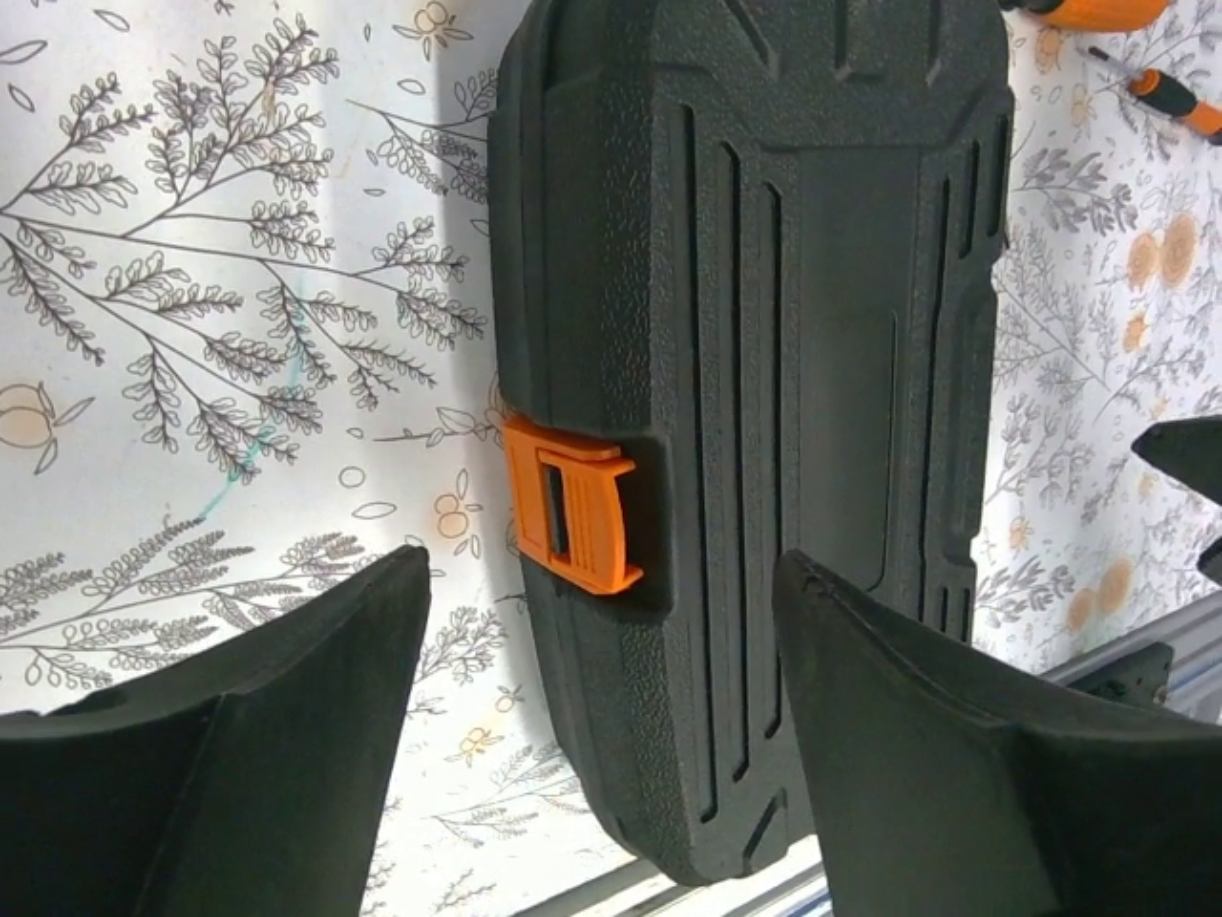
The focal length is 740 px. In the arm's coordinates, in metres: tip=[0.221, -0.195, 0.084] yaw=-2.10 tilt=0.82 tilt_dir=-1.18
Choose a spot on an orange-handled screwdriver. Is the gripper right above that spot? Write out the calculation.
Orange-handled screwdriver: at (1152, 86)
Where the gripper would land: (457, 479)
Offset right in the picture ~ 0.336 m
Offset up in the picture ~ 0.141 m
Picture right, in the arm's axes = (cos(yaw), sin(yaw)) = (cos(-2.10), sin(-2.10)) = (-0.505, -0.863)
Picture up, in the arm's axes = (-sin(yaw), cos(yaw)) = (0.863, -0.505)
Move = offset right * picture right + offset up * picture up = 0.336 * (-0.505, -0.863) + 0.141 * (0.863, -0.505) = (-0.048, -0.361) m
New position = tip + move = (0.221, -0.195) + (-0.048, -0.361) = (0.173, -0.556) m
Distance to move = sqrt((-0.048)**2 + (-0.361)**2) = 0.364 m
Lined up (within 0.02 m)? 0.364 >= 0.02, so no
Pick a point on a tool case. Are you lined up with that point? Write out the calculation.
Tool case: at (749, 191)
Where the gripper would land: (457, 479)
Offset right in the picture ~ 0.041 m
Offset up in the picture ~ 0.073 m
Picture right, in the arm's axes = (cos(yaw), sin(yaw)) = (cos(-2.10), sin(-2.10)) = (-0.505, -0.863)
Picture up, in the arm's axes = (-sin(yaw), cos(yaw)) = (0.863, -0.505)
Move = offset right * picture right + offset up * picture up = 0.041 * (-0.505, -0.863) + 0.073 * (0.863, -0.505) = (0.042, -0.072) m
New position = tip + move = (0.221, -0.195) + (0.042, -0.072) = (0.263, -0.267) m
Distance to move = sqrt(0.042**2 + (-0.072)**2) = 0.083 m
Lined up (within 0.02 m)? 0.083 >= 0.02, so no
